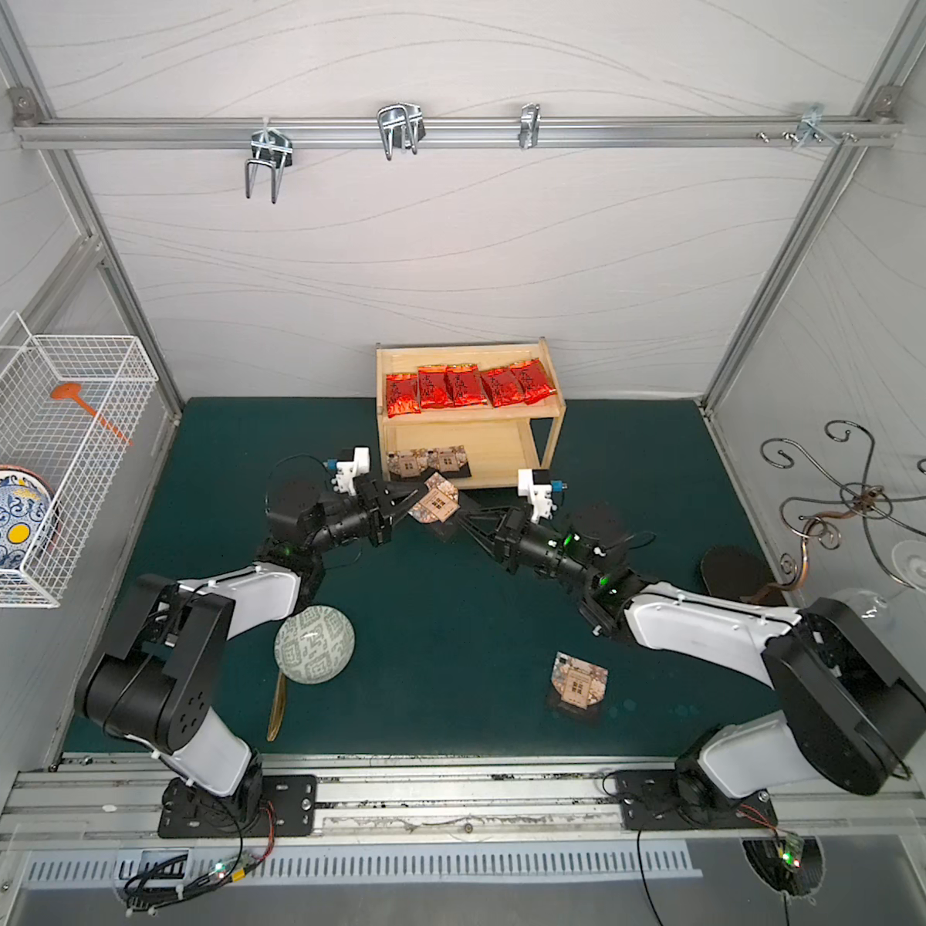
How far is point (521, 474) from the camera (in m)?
0.804
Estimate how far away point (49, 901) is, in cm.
69.4
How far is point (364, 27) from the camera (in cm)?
74.5
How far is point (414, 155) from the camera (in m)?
0.707
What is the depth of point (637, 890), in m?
0.691
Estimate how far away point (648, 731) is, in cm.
82.2
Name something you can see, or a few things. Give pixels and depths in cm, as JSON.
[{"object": "left base cables", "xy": [160, 883], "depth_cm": 70.1}, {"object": "metal scroll glass holder", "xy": [844, 461], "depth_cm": 72.4}, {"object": "white wire basket", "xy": [3, 497], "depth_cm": 63.5}, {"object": "green patterned bowl", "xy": [314, 643], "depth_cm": 88.7}, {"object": "metal loop hook", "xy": [406, 119], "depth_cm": 77.6}, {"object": "white vent strip", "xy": [197, 866], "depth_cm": 71.0}]
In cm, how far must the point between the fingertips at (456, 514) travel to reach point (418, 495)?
6.1
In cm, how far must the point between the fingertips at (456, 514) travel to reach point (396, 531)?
8.8
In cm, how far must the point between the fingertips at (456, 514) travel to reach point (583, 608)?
21.0
